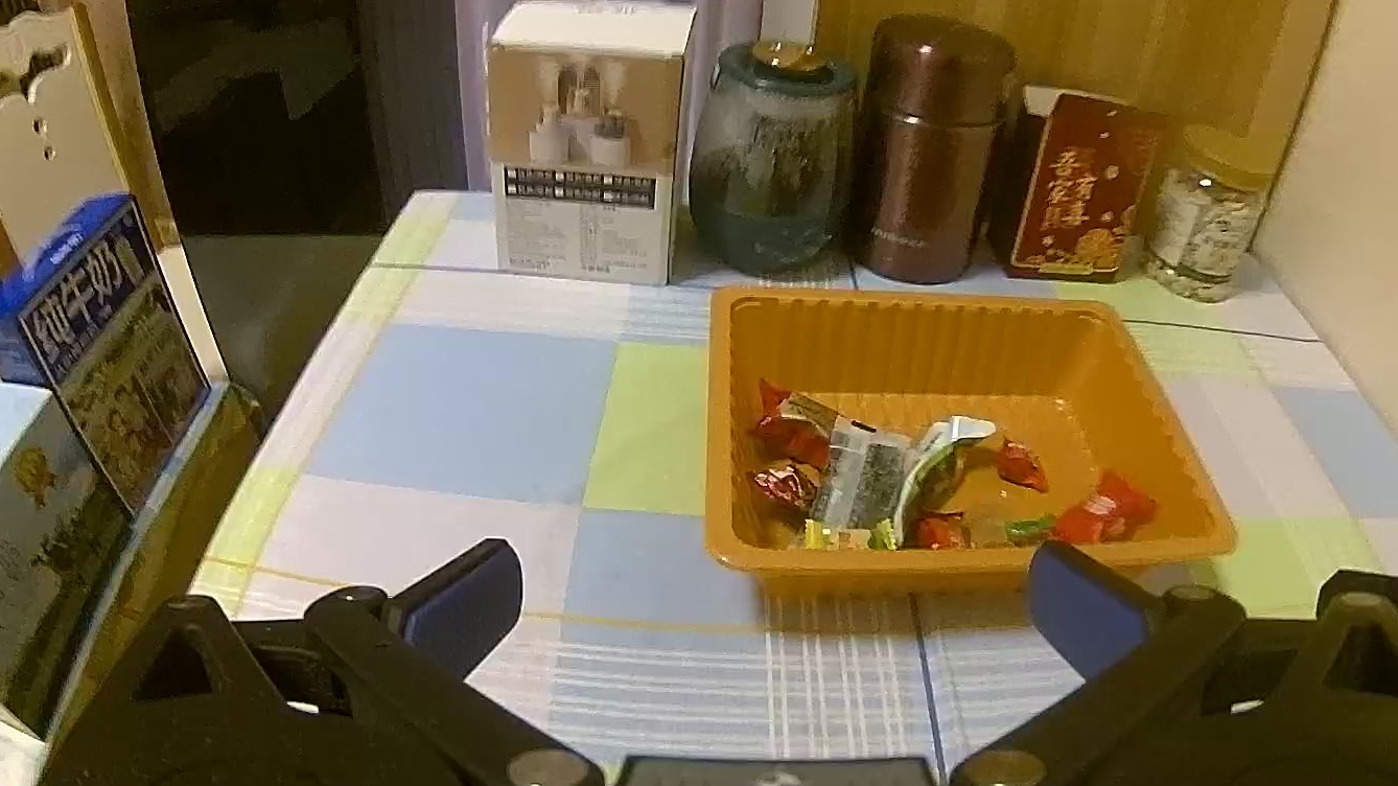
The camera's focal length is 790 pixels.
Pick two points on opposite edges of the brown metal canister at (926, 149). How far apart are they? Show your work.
Actual size ≈ 10.0 cm
Edge pixels: (858, 138), (988, 160)
Apparent size = √((988 − 858)² + (160 − 138)²) = 132 px
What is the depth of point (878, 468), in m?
0.413
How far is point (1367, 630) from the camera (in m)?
0.073
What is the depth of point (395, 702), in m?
0.067
